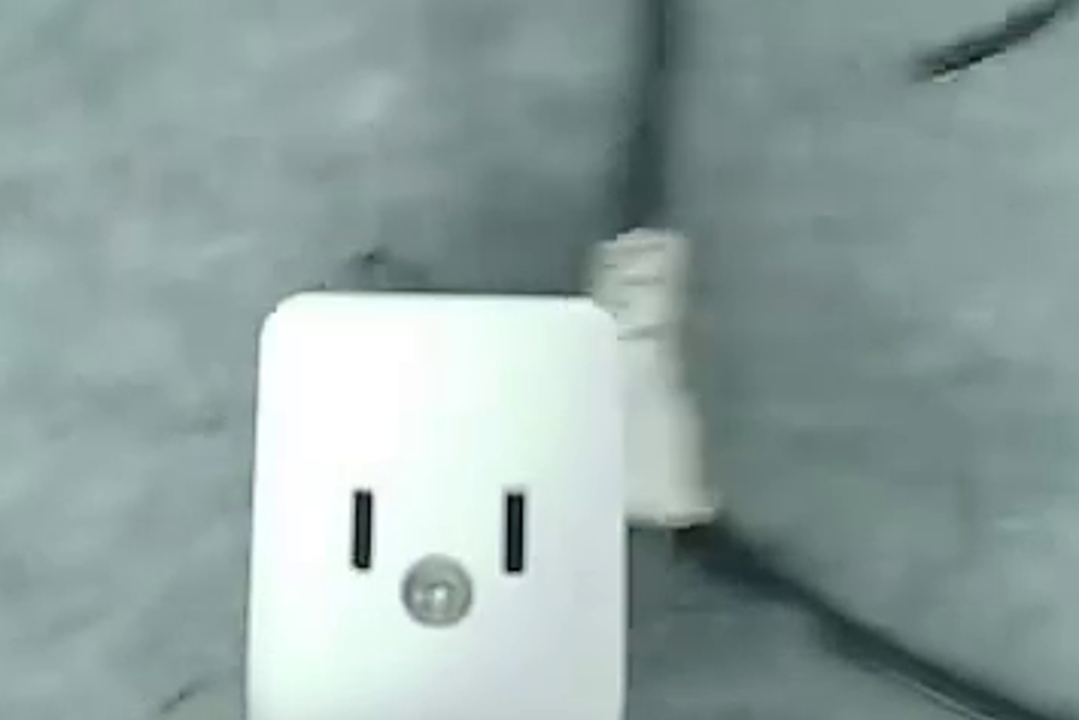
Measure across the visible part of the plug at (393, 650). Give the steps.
Real span ≈ 3.0 cm
Opposite edges: (247, 650), (624, 650)
Apparent span = 624 - 247 = 377 px
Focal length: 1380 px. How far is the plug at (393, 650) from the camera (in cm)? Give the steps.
Distance = focal length × real span / apparent span = 1380 × 3.0 / 377 = 11.0 cm
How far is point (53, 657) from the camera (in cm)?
17.6
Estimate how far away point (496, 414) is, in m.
0.11
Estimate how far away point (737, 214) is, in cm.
17.2
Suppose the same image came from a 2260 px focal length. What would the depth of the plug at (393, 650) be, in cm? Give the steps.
Distance = focal length × real span / apparent span = 2260 × 3.0 / 377 = 18.0 cm
